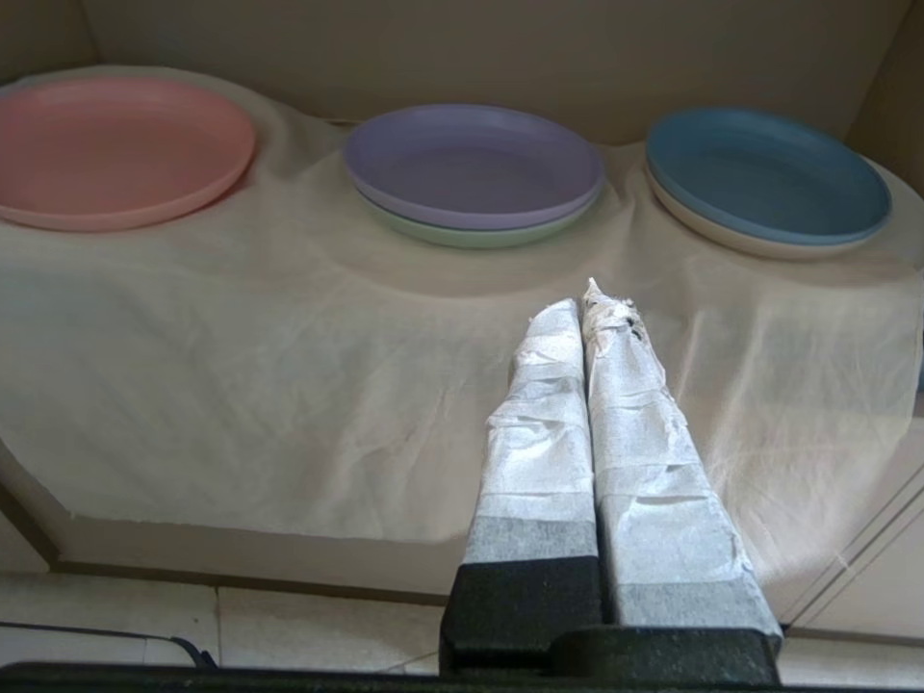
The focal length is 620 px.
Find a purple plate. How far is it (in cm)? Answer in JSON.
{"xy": [470, 166], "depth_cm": 49.9}
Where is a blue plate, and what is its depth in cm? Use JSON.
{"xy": [752, 169], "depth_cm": 52.7}
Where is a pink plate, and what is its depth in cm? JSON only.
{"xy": [101, 152], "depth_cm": 46.4}
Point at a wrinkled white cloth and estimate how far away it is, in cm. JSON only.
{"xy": [230, 367], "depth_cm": 41.5}
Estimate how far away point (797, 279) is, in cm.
43.0
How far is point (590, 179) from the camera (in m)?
0.460
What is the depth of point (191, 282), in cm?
39.5
